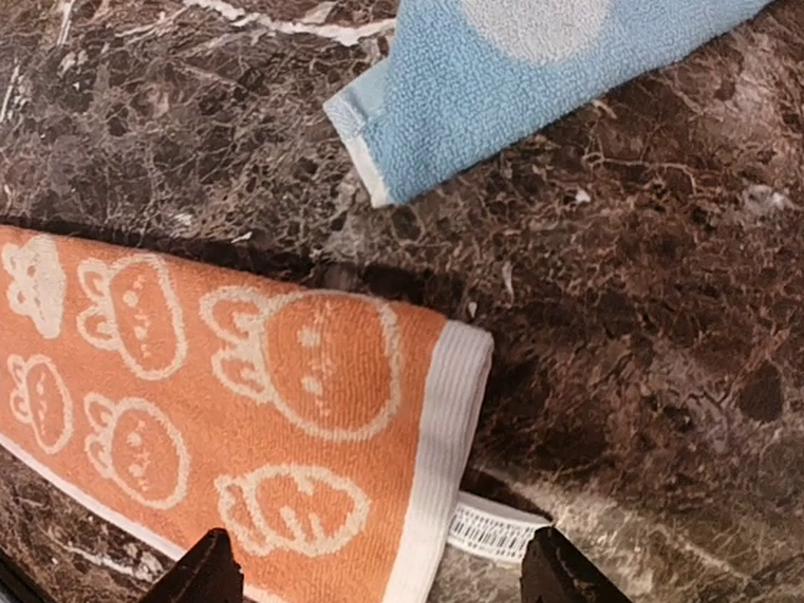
| lens-to-towel near (190, 398) distance | 161 mm |
| lateral move to align with the towel near (190, 398) | 67 mm left |
